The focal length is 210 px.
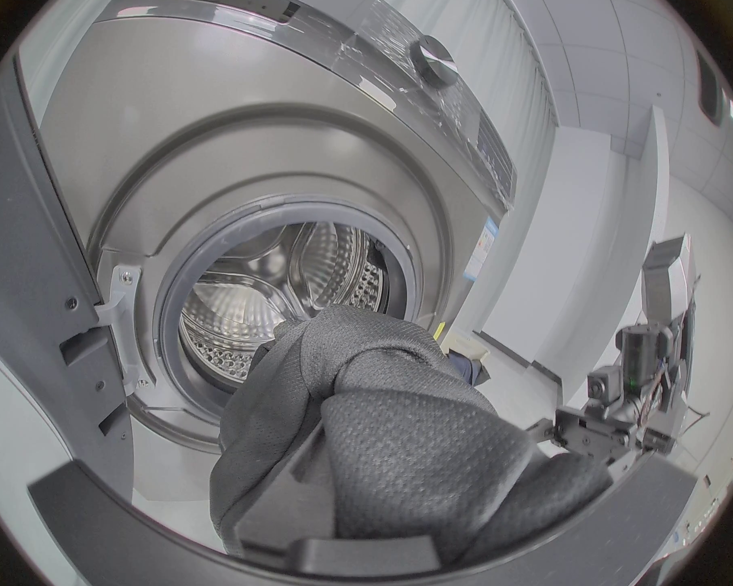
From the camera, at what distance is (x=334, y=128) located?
0.142 metres

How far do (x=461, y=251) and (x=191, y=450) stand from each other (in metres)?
0.482

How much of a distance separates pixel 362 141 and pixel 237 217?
122 millimetres

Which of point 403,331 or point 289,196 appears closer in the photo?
point 403,331

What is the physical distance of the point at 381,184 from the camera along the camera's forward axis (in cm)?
19.2

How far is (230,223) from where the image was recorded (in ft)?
0.436

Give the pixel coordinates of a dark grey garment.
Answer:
[392, 425]

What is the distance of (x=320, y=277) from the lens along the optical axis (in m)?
0.536

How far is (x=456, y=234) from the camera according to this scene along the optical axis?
277mm

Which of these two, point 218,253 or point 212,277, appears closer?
point 218,253

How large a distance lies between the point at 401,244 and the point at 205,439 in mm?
363

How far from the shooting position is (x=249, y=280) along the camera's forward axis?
43.4 cm

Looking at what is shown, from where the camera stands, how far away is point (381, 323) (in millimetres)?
114

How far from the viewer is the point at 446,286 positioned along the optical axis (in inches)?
12.91

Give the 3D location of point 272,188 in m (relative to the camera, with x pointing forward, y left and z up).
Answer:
(0.143, 0.072, 0.080)

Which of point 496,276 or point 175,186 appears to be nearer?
point 175,186

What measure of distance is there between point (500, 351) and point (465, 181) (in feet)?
7.766

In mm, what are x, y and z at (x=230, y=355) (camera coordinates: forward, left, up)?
(401, 301, -139)
